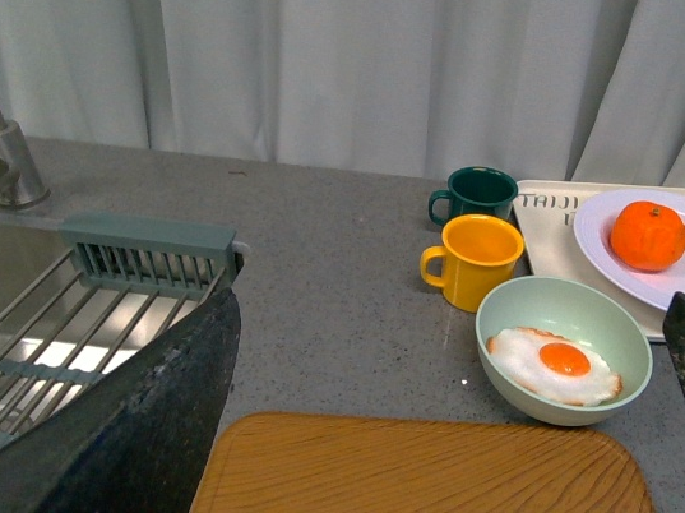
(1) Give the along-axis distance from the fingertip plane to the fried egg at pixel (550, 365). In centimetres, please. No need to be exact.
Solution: 21
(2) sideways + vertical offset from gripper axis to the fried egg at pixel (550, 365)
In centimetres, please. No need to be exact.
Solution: right: 11, down: 24
